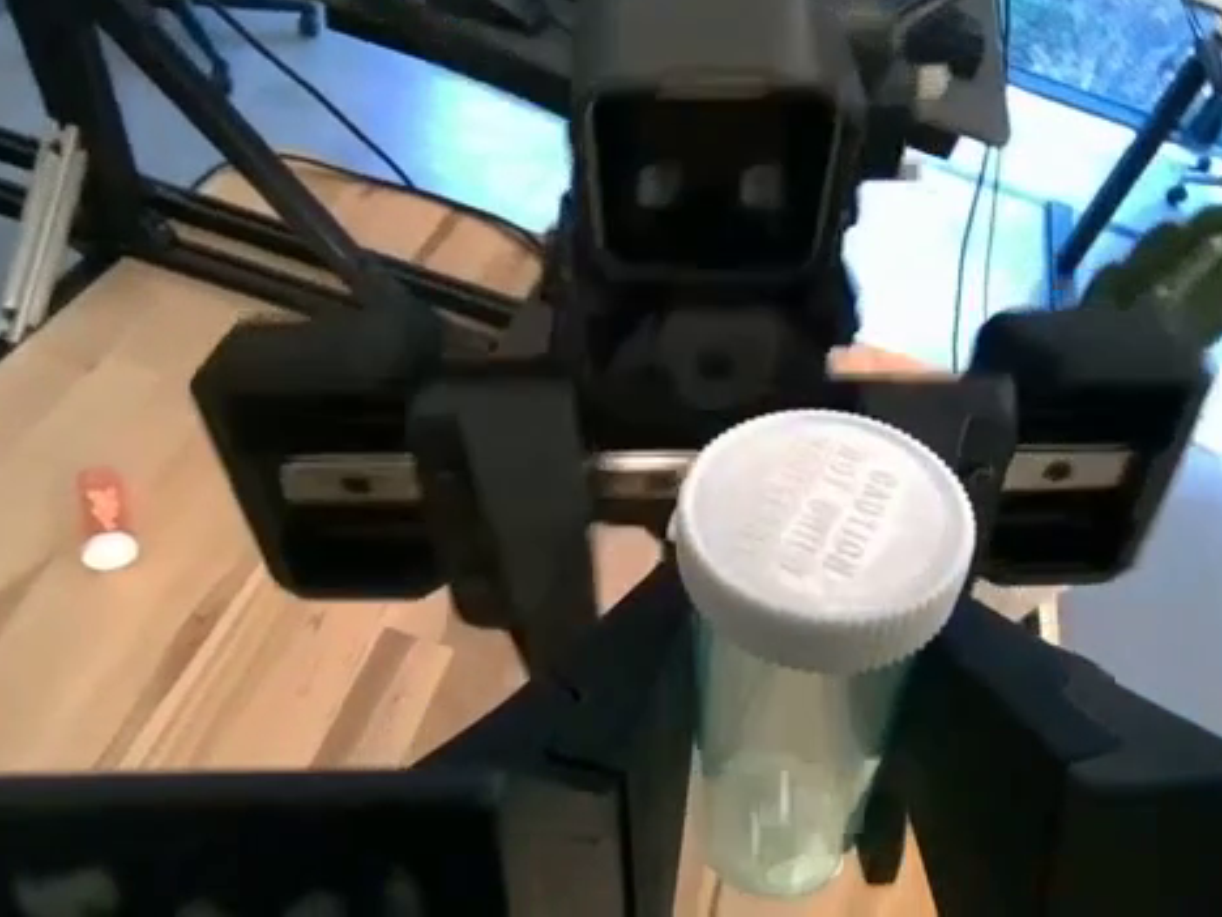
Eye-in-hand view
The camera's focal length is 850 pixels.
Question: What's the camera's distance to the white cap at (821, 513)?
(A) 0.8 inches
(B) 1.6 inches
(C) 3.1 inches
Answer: (C) 3.1 inches

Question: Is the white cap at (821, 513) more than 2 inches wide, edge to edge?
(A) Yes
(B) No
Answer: (B) No

